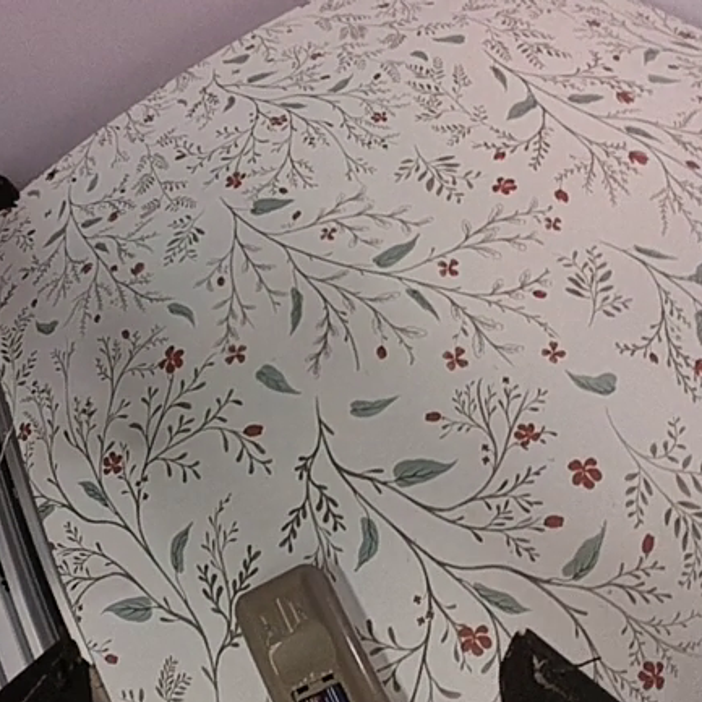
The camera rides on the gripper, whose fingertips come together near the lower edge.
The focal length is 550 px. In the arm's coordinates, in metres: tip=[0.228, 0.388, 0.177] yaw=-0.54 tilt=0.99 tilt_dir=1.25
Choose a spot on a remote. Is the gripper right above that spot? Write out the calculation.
Remote: pixel (307, 641)
Spot straight below the gripper: (407, 663)
Gap right in the picture ≈ -0.042 m
Gap up in the picture ≈ 0.013 m
Picture right, in the arm's axes = (cos(yaw), sin(yaw)) = (cos(-0.54), sin(-0.54)) = (0.858, -0.514)
Picture up, in the arm's axes = (-sin(yaw), cos(yaw)) = (0.514, 0.858)
Move = gap right × picture right + gap up × picture up = -0.042 × (0.858, -0.514) + 0.013 × (0.514, 0.858) = (-0.029, 0.033) m
Goal = tip + move = (0.228, 0.388) + (-0.029, 0.033) = (0.199, 0.421) m
Distance to move = √((-0.029)² + 0.033²) = 0.044 m
Lined up (within 0.02 m)? 0.044 ≥ 0.02, so no
